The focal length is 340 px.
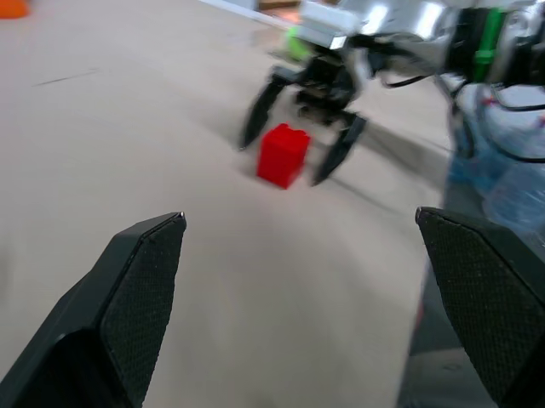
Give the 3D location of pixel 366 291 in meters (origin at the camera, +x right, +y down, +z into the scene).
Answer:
(0.058, 0.054, 0.206)

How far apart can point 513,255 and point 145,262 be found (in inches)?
3.02

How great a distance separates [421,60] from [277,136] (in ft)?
0.517

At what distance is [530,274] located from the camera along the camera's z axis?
62mm

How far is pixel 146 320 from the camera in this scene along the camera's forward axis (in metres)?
0.072

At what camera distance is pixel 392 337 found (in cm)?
18.4

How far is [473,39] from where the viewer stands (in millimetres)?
279

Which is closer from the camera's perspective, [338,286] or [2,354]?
[2,354]

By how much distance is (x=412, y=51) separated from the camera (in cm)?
29.4

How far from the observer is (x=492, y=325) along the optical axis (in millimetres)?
68

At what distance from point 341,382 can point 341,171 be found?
19.1 cm

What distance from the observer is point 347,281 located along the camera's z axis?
0.684 feet

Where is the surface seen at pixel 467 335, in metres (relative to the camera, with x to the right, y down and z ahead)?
(0.045, 0.031, 0.077)

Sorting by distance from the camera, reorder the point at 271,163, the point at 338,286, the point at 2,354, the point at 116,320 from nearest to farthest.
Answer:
the point at 116,320
the point at 2,354
the point at 338,286
the point at 271,163

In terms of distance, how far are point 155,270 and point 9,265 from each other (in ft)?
0.480

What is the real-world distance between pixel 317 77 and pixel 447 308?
0.251m

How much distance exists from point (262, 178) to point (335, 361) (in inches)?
5.95

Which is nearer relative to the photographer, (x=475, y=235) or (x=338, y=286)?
(x=475, y=235)

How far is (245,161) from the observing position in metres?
0.288

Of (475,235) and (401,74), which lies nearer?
(475,235)

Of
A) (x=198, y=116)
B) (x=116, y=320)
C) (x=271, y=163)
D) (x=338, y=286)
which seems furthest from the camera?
(x=198, y=116)

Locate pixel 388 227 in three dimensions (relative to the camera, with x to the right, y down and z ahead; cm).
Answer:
(9.0, 1.8, 25.9)

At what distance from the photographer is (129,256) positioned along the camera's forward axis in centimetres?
7.0
